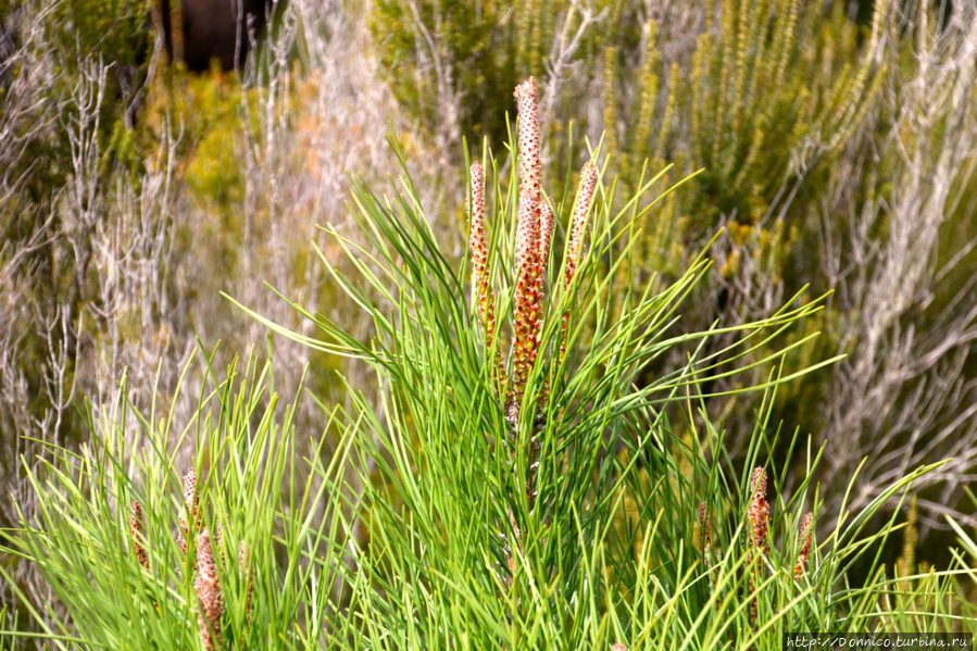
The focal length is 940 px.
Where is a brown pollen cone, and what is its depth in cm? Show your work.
Location: (138, 534)
Edge pixels: (133, 500), (145, 567)
Size in pixels = √((145 - 133)² + (567 - 500)²) = 68 px
True size ≈ 3.8 cm
Depth = focal length · true size / size in pixels = 940 · 3.8 / 68 = 52.5 cm
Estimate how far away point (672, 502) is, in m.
0.578
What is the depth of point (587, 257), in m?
0.503
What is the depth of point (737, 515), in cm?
58.8
